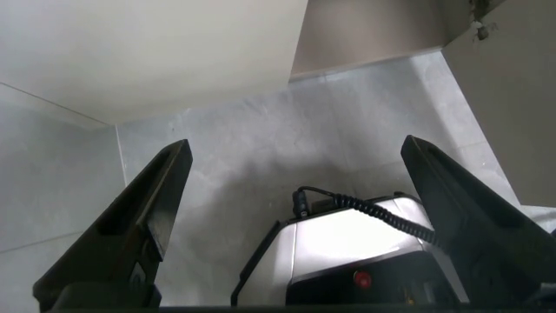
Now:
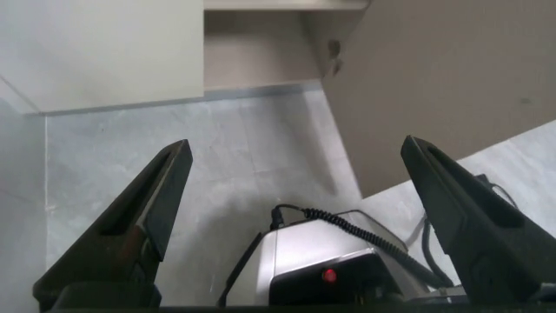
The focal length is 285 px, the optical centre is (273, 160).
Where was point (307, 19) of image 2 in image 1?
out of view
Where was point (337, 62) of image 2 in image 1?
[485, 27]
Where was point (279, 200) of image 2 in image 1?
hidden
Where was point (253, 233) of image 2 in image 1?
hidden
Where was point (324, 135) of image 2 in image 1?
[436, 118]
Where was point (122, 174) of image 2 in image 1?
[200, 182]
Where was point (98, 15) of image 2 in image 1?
[160, 28]
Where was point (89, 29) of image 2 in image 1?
[149, 46]
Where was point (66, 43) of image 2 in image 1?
[123, 65]
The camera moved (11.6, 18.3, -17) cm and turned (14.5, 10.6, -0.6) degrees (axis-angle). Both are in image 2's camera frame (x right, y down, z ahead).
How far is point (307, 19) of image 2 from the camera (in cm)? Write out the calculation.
In image 1: out of view, so can't triangulate
Depth by eye: about 94.2 cm
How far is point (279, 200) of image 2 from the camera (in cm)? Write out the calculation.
In image 1: hidden, so can't triangulate
Depth by eye: about 88.0 cm
